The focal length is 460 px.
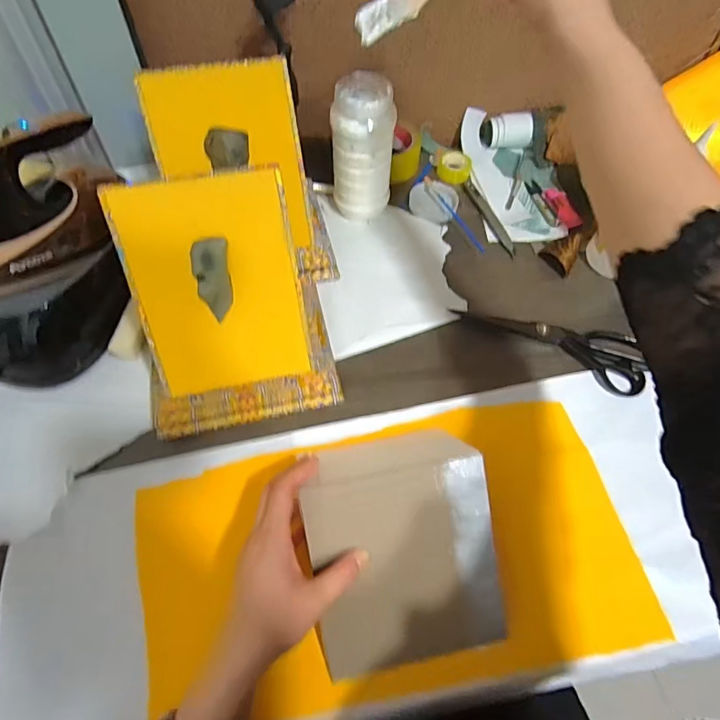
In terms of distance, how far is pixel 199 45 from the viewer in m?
0.59

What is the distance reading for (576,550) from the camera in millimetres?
437

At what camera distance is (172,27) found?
57.0 centimetres

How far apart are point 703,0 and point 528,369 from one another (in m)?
0.58

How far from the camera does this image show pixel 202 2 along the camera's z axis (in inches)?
22.14

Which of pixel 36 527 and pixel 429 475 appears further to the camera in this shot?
pixel 36 527

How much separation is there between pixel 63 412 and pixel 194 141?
33.1 cm

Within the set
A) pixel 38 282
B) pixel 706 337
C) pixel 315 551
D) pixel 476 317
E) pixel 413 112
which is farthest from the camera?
pixel 413 112

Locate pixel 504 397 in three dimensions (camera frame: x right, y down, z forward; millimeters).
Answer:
(163, 42, 514)

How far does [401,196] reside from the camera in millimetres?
668

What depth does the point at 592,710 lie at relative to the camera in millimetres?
504

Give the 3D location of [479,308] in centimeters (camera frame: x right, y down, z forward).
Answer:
(15.3, -6.6, 58.5)

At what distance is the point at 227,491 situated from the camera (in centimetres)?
46.1

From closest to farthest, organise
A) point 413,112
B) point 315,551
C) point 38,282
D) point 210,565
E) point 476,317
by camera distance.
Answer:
1. point 315,551
2. point 210,565
3. point 38,282
4. point 476,317
5. point 413,112

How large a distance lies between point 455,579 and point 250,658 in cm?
17.7

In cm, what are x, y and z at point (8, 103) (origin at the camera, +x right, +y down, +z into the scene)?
(-45.7, -33.3, 59.4)

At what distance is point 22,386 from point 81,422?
7.4 centimetres

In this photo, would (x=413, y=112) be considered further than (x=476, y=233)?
Yes

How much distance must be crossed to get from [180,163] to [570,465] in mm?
531

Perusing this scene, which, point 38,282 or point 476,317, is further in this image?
point 476,317

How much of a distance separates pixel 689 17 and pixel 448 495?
0.75 metres

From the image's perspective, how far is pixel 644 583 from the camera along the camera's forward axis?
1.382ft

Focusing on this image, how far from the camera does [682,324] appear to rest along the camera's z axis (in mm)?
279
